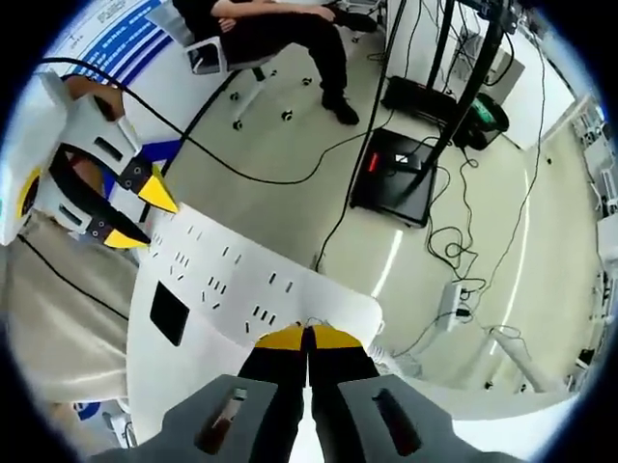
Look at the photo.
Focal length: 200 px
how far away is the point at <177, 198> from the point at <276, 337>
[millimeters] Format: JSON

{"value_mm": 1369}

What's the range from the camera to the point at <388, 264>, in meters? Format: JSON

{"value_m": 0.816}

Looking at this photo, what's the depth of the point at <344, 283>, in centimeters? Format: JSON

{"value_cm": 84.0}

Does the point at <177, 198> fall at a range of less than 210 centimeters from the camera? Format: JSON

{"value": true}

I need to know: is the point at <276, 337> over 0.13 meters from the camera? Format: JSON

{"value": false}

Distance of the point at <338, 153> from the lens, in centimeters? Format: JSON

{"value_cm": 96.3}

